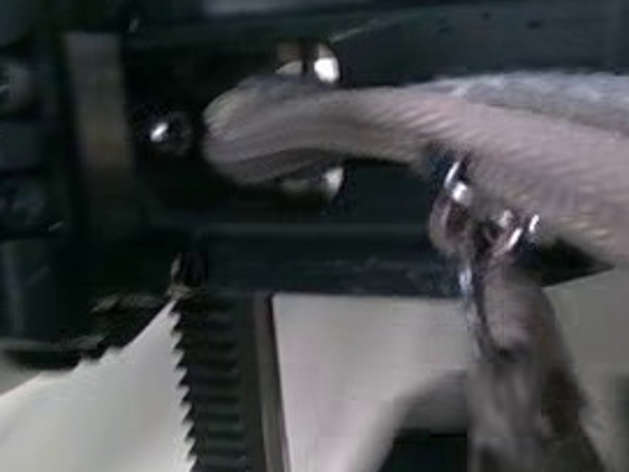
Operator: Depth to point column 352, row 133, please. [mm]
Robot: 85
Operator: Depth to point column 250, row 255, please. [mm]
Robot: 101
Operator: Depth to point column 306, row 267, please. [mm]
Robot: 99
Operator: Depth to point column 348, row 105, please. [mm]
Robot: 86
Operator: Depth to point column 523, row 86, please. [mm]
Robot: 76
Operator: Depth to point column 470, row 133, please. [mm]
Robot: 76
